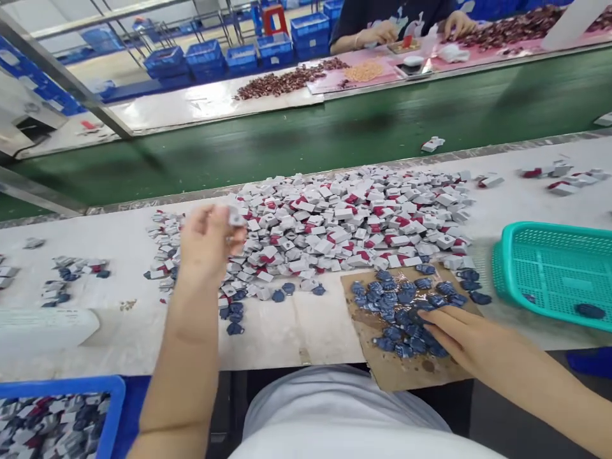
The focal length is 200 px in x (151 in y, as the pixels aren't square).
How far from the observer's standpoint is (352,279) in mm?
320

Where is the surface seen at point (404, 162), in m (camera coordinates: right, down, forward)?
(0.205, -0.190, 0.458)

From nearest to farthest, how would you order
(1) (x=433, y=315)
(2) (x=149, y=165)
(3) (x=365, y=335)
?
(1) (x=433, y=315) → (3) (x=365, y=335) → (2) (x=149, y=165)

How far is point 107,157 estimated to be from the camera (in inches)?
27.20

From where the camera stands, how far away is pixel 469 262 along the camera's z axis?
0.315 m

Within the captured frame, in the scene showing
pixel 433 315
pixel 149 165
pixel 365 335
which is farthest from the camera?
pixel 149 165

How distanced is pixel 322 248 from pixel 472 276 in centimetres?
21.8

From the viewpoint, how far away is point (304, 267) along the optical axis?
0.950 feet

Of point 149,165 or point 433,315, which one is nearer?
point 433,315

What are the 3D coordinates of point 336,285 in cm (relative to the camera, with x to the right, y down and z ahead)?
(4.6, 11.5, 32.0)

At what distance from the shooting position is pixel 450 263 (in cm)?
30.9

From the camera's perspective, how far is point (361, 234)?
329 mm

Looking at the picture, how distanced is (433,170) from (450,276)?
0.264m

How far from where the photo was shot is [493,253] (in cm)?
33.5

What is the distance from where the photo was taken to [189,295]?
18.5 cm

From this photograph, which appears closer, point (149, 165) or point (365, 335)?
point (365, 335)

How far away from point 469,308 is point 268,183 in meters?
0.389

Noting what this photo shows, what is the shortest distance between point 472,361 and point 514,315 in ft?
0.494

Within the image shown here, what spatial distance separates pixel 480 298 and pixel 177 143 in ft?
3.198

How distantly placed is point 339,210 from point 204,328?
255 mm

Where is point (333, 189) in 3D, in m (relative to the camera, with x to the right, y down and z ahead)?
(0.043, -0.086, 0.334)

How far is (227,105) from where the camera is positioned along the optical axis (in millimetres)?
716
